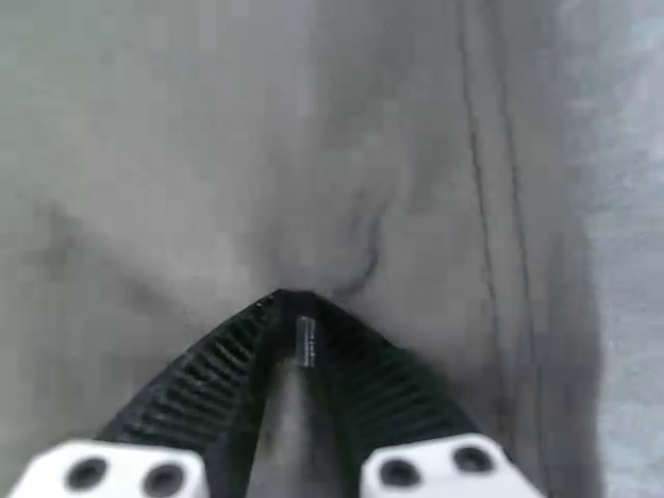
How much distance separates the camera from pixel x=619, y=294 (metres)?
Its depth is about 0.158 metres.
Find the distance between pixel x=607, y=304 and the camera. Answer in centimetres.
Roughly 15.9 centimetres.
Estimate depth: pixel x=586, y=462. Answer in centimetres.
I'd say 17.9 centimetres.
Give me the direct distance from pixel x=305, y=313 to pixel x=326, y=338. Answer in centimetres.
Approximately 1.8 centimetres.
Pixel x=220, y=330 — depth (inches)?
Approximately 4.5 inches.
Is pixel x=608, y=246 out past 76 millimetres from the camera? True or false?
true
